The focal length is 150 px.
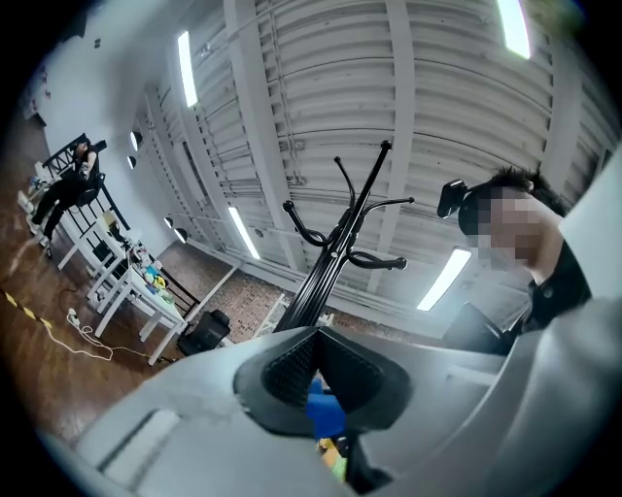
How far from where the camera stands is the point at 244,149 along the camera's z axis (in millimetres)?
1946

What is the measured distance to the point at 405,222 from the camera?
5.667 feet

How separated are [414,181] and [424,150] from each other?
34.3 cm

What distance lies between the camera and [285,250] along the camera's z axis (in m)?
2.774

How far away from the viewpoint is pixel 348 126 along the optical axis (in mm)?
1269

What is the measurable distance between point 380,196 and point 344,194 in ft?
1.550

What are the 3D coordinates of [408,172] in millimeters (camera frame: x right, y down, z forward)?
(986, -897, 1330)

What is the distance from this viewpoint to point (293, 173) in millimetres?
1969

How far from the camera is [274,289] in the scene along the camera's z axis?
340.0 cm

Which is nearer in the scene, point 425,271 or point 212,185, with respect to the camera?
point 425,271

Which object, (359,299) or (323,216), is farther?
(359,299)

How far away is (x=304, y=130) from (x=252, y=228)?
2.327 meters

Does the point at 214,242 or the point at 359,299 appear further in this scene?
the point at 214,242

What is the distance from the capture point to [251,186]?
2468 mm

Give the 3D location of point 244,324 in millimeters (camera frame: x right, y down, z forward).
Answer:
(-1587, 1522, 2789)

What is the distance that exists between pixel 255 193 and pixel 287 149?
1.151 metres

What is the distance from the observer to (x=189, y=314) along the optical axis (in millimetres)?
2794
